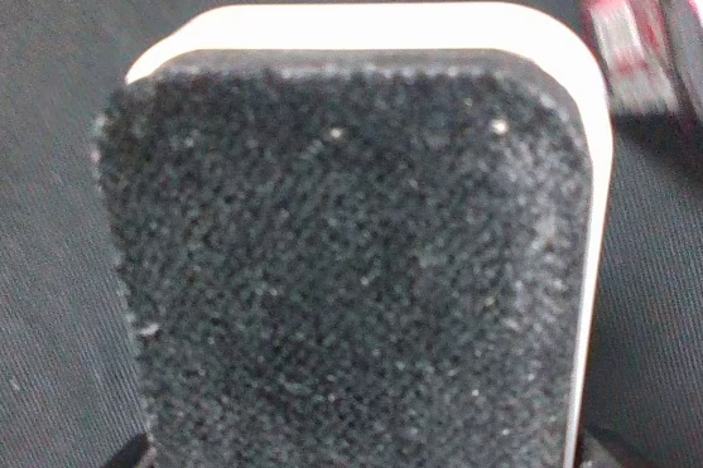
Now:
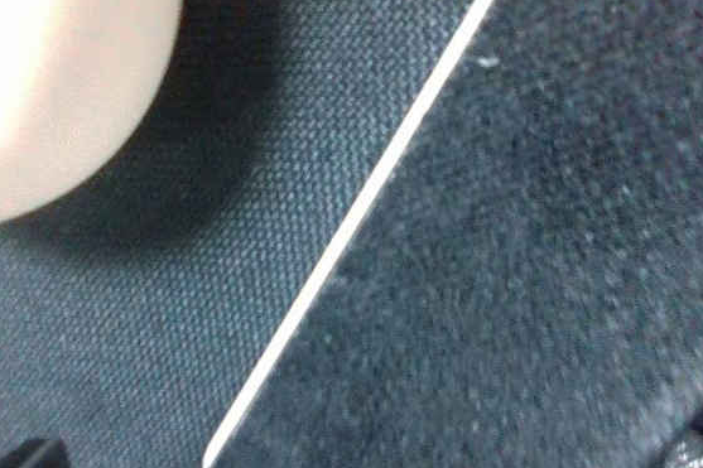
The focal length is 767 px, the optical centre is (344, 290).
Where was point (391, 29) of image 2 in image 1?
out of view
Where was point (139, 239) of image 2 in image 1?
out of view
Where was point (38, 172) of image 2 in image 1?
out of view
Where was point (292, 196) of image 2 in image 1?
out of view
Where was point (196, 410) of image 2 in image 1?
out of view
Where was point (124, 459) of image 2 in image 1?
out of view
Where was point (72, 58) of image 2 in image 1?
out of view
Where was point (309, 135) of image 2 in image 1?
out of view
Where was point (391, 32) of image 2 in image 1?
out of view
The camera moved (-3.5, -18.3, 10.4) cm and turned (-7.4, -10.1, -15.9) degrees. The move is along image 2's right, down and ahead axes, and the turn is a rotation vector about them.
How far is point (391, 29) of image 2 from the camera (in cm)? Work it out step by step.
In image 1: out of view, so can't triangulate
Depth by eye ≈ 12.3 cm
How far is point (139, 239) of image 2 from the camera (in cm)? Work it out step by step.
In image 1: out of view, so can't triangulate
Depth by eye ≈ 14.8 cm
